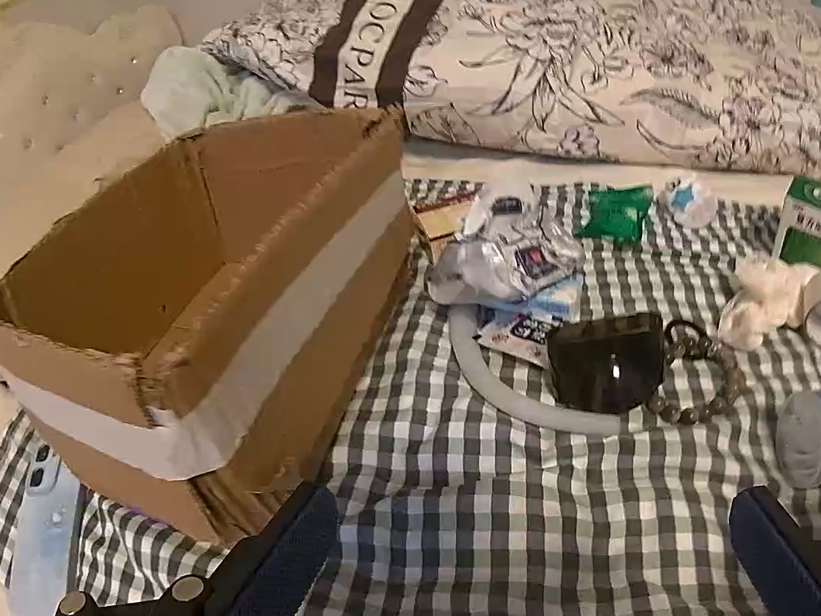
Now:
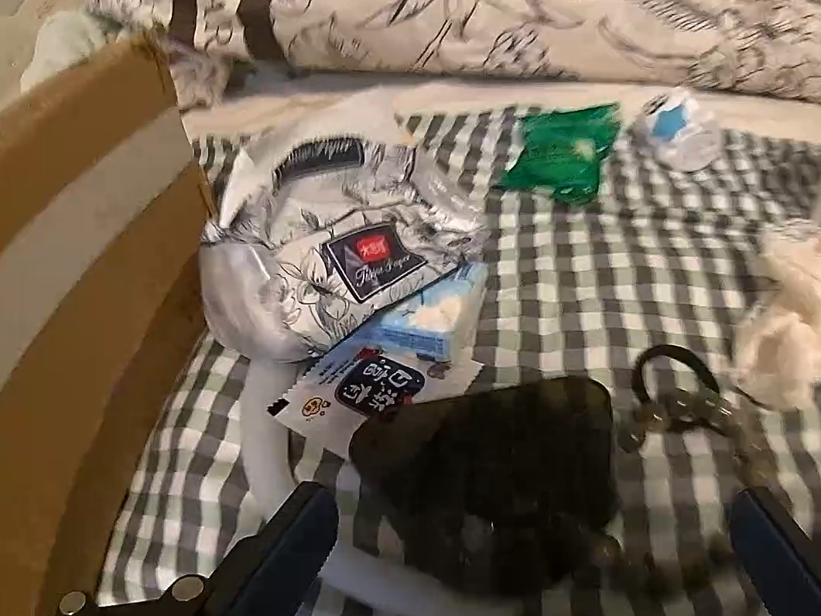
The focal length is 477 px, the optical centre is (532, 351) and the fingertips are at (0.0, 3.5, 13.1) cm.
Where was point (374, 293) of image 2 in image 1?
[540, 278]
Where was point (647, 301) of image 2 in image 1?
[670, 299]
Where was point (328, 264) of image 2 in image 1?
[518, 261]
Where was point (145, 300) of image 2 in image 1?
[389, 276]
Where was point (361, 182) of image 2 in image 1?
[518, 223]
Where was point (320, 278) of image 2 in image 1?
[516, 268]
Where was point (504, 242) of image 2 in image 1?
[587, 267]
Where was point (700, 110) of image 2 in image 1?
[702, 189]
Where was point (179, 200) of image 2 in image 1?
[404, 216]
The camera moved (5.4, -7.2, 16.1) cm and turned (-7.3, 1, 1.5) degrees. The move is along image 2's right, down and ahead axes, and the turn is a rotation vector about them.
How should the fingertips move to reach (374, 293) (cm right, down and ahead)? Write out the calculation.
Same point in image 1: (540, 278)
Lens distortion: small
Corrected for the turn = (540, 278) rotated by (7.3, -1, -1.5) degrees = (529, 214)
Disparity in x = 529 - 374 = 155 px
Pixels from centre = 529 - 532 = -3 px
Depth = (focal length · move right - pixels from centre · move ahead) / disparity = (477 · 5.4 - (-3) · 16.1) / 155 = (2575.8 - (-48.3)) / 155 = 2624.1 / 155 = 16.9 cm
Right of the camera ≈ -5.9 cm
Down from the camera ≈ -2.2 cm
Offset = (right, down, depth) - fingertips = (-5.9, -2.2, 16.9) - (0.0, 3.5, 13.1) = (-5.9, -5.7, 3.8) cm
Between the fingers? no
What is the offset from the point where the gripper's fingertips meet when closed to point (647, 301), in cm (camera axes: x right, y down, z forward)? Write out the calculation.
Same point in image 1: (670, 299)
Lens distortion: small
Corrected for the turn = (670, 299) rotated by (7.3, -1, -1.5) degrees = (662, 233)
Disparity in y = 233 - 301 = -68 px
Pixels from centre = 233 - 351 = -118 px
Depth = (focal length · move down - pixels from centre · move ahead) / disparity = (477 · (-7.2) - (-118) · 16.1) / (-68) = (-3434.4 - (-1899.8)) / (-68) = -1534.6 / (-68) = 22.6 cm
Right of the camera = (x - centre x) · depth / focal length = (647 - 532) · 22.6 / 477 = 5.4 cm
Down from the camera = (y - centre y) · depth / focal length = (301 - 351) · 22.6 / 477 = -2.4 cm
Offset = (right, down, depth) - fingertips = (5.4, -2.4, 22.6) - (0.0, 3.5, 13.1) = (5.4, -5.9, 9.5) cm
Between the fingers? no
